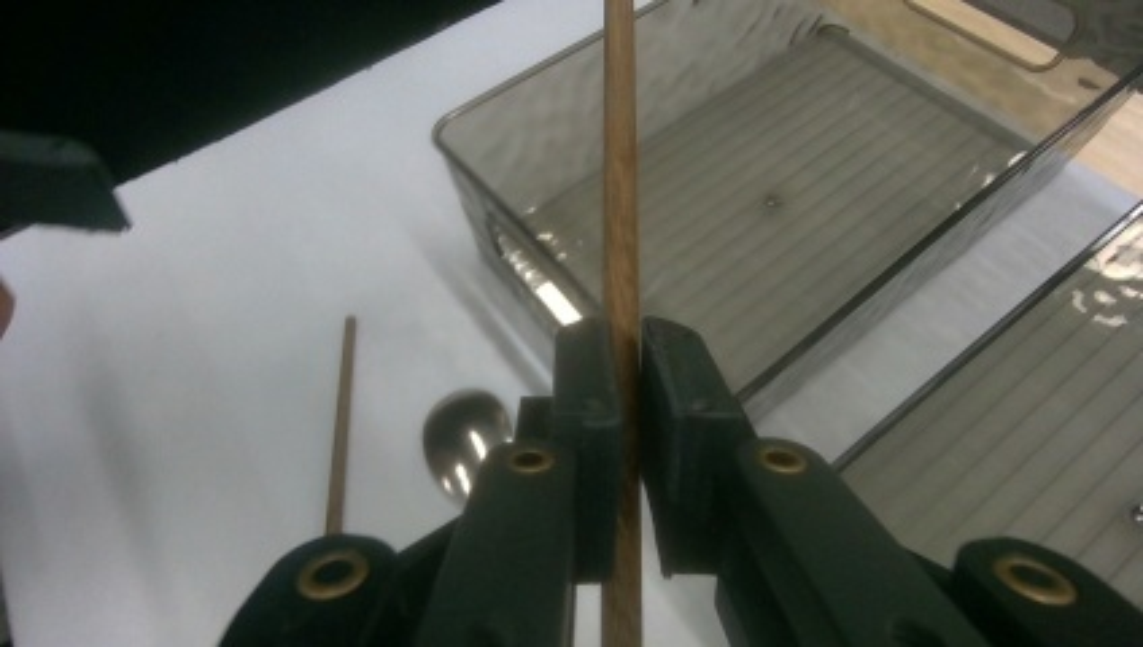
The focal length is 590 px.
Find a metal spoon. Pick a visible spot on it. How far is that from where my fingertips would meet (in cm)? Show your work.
Where the fingertips would meet: at (616, 357), depth: about 11.2 cm
Metal spoon: at (465, 424), depth: about 24.6 cm
Forward = object depth - fingertip depth = 24.6 - 11.2 = 13.4 cm
Right of the fingertips: about -5.3 cm
Down from the fingertips: about 3.6 cm
Total distance = sqrt(forward^2 + right^2 + down^2) = sqrt(13.4^2 + (-5.3)^2 + 3.6^2) = 14.9 cm
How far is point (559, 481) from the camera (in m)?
0.064
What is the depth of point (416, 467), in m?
0.240
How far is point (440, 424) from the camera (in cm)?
24.7
